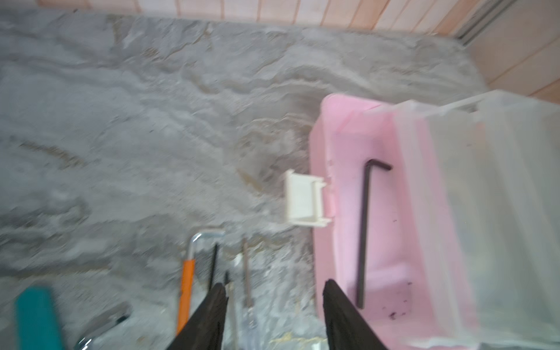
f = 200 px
Query: What lateral offset do the fingertips have to make up to be aligned with the black hex key near (363, 230)? Reply in plain English.
Result: The left/right gap between the gripper fingers and the black hex key near (363, 230) measures 0.129 meters right.
Query: Ignoring left-right and up-down, how far ahead of the fingers along the approach axis is the black hex key near (363, 230)? Reply in plain English.
Result: The gripper's remaining advance to be level with the black hex key near (363, 230) is 0.155 meters.
